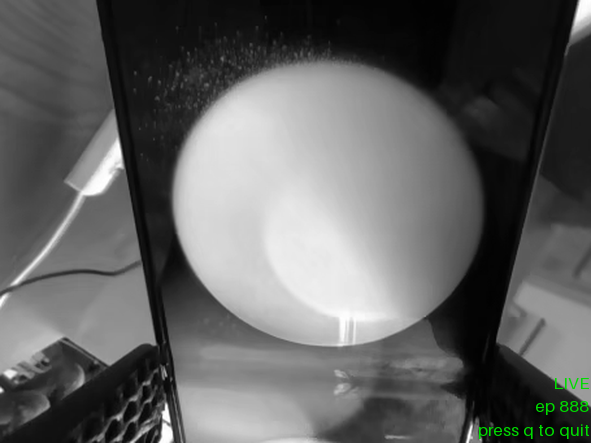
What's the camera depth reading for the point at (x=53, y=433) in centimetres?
6cm
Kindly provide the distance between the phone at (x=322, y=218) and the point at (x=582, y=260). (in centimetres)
323cm
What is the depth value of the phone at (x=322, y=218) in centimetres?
8cm
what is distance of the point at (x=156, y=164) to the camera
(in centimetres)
8cm
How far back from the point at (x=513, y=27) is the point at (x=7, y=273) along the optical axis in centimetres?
46cm
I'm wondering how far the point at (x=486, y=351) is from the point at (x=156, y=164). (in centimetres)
8cm
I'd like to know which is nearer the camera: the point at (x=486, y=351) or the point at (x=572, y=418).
the point at (x=572, y=418)
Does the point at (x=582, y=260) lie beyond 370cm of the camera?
no
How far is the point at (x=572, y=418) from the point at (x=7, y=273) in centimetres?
60cm
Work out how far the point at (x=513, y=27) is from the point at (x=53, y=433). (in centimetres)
9cm
